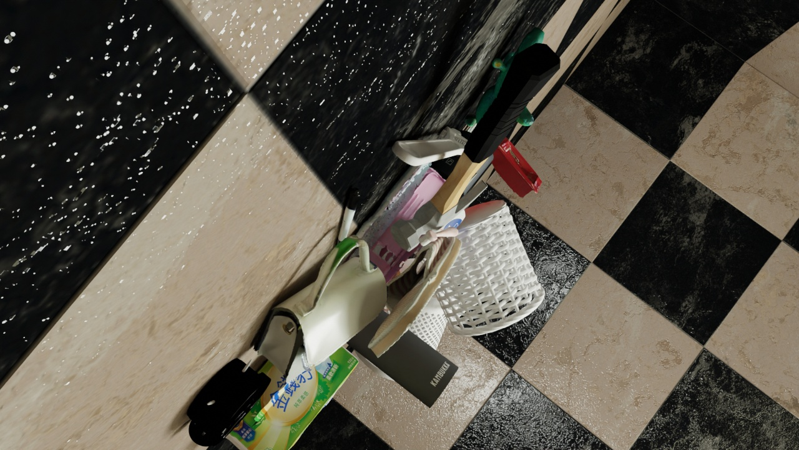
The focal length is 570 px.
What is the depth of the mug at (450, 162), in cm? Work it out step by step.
Edge pixels: (435, 137), (479, 179)
True span ≈ 9.7 cm
Span in pixels = sqrt((479 - 435)^2 + (179 - 137)^2) = 61 px
Depth = focal length * true span / span in pixels = 570 * 9.7 / 61 = 90.6 cm
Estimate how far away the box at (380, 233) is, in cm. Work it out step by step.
Edge pixels: (441, 176), (371, 262)
True span ≈ 15.4 cm
Span in pixels = sqrt((441 - 371)^2 + (262 - 176)^2) = 111 px
Depth = focal length * true span / span in pixels = 570 * 15.4 / 111 = 79.1 cm
